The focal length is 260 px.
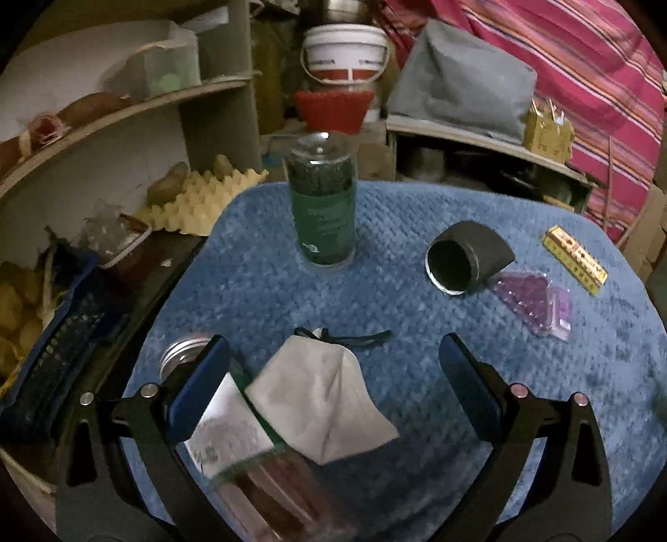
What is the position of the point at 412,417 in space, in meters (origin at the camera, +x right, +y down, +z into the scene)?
(0.053, 0.102, 0.146)

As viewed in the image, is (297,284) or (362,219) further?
(362,219)

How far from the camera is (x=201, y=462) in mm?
86

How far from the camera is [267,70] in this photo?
61.5cm

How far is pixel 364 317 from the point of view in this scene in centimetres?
21.2

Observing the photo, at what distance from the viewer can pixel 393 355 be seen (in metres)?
0.184

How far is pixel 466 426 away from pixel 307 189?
20.6cm

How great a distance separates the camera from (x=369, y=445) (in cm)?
12.3

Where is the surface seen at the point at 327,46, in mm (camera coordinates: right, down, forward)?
(-20, -716, 612)

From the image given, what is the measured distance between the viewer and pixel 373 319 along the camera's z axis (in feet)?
0.691

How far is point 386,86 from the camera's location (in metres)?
0.755

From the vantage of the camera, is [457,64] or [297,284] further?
[457,64]

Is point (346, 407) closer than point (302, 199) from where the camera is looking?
Yes

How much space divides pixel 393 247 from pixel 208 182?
564 millimetres

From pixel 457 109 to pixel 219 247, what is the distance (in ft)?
2.579

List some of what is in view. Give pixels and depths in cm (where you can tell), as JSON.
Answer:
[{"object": "crumpled grey face mask", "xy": [321, 400], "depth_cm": 12.7}, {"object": "tall green jar", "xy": [323, 206], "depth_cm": 19.3}, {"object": "black cup", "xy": [463, 259], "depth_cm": 21.1}, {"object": "yellow box", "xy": [575, 260]}, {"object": "blue cloth-covered table", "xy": [417, 333], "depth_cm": 19.7}, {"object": "purple packet", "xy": [533, 302], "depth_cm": 20.8}]

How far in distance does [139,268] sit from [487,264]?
50.7 cm

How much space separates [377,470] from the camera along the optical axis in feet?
0.392
